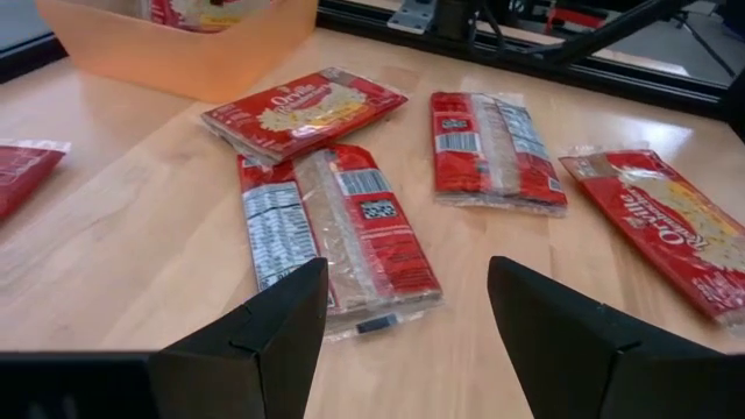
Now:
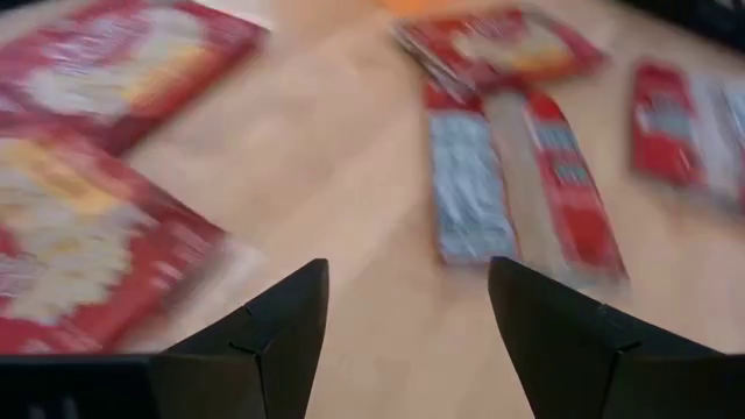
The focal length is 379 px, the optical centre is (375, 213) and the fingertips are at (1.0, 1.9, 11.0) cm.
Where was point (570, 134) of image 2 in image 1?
[378, 175]
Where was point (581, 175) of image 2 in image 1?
[390, 209]
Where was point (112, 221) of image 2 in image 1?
out of view
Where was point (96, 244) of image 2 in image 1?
out of view
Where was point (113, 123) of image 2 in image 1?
out of view
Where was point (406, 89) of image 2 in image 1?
[222, 172]
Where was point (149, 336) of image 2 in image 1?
out of view
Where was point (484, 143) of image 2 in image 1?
[295, 205]
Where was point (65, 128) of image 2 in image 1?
out of view
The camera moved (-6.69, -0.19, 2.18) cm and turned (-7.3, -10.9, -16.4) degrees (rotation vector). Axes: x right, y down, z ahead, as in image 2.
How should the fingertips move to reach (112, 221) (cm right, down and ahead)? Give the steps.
Match in image 1: out of view, so can't triangulate
Depth ≈ 16.6 cm
Right of the camera ≈ -11.7 cm
Down from the camera ≈ 0.4 cm
From the fingertips = (right, down, depth) − fingertips = (-11.7, 0.4, 16.6) − (1.0, 1.9, 11.0) = (-12.7, -1.5, 5.6) cm
Would closing now pinch that exact spot? no
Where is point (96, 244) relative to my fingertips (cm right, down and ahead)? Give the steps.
Match in image 1: out of view, so can't triangulate
Depth ≈ 16.0 cm
Right of the camera ≈ -12.0 cm
Down from the camera ≈ 1.4 cm
From the fingertips = (right, down, depth) − fingertips = (-12.0, 1.4, 16.0) − (1.0, 1.9, 11.0) = (-13.0, -0.5, 5.0) cm
Would closing now pinch that exact spot? no
